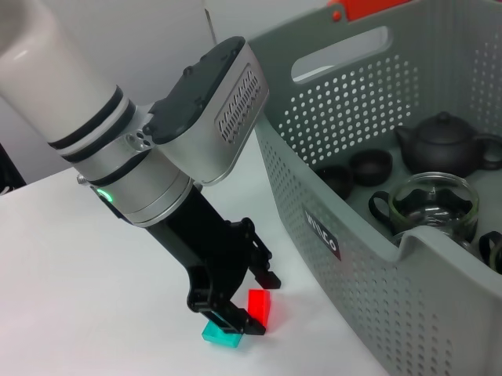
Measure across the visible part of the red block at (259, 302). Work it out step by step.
Actual size ≈ 2.7 cm
Edges: (259, 289), (259, 321)
Size in the image = 321 - 289 = 32 px
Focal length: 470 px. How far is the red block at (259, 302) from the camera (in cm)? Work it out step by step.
Distance = focal length * actual size / size in the image = 470 * 2.7 / 32 = 39.7 cm
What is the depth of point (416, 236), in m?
0.21
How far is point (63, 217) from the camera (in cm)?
61.3
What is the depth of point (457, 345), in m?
0.23
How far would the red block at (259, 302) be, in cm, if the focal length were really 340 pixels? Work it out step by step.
Distance = focal length * actual size / size in the image = 340 * 2.7 / 32 = 28.7 cm
